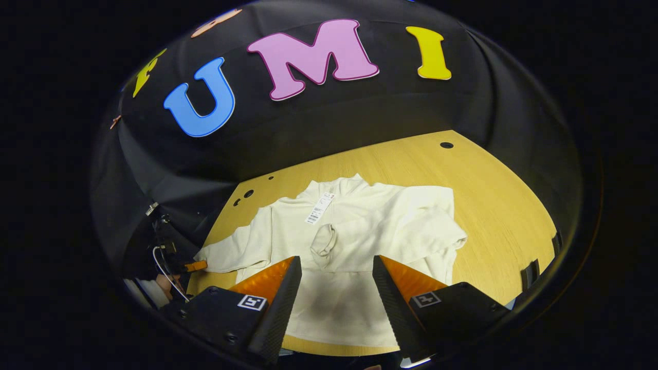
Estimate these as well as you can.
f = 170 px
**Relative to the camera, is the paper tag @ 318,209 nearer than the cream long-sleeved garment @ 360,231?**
no

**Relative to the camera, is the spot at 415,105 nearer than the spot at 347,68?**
no

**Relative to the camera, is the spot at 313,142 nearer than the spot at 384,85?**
no

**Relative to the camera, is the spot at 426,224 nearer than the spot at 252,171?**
yes

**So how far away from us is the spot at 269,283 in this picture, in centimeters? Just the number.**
9.3

